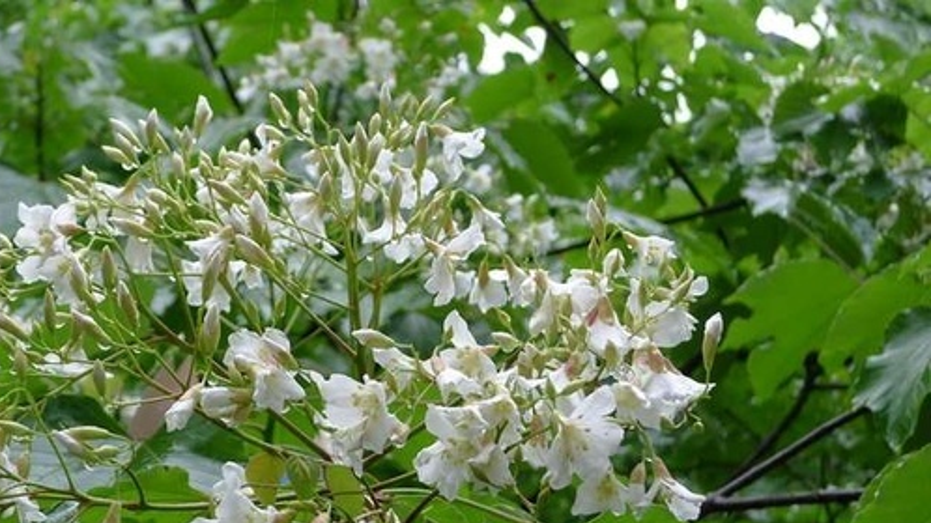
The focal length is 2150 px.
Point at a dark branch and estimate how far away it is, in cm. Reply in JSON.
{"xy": [778, 501], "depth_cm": 104.9}
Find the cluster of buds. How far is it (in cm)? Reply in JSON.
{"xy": [288, 368], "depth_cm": 73.5}
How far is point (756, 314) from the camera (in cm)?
116.9
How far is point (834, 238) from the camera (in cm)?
132.3
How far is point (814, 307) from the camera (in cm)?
116.7
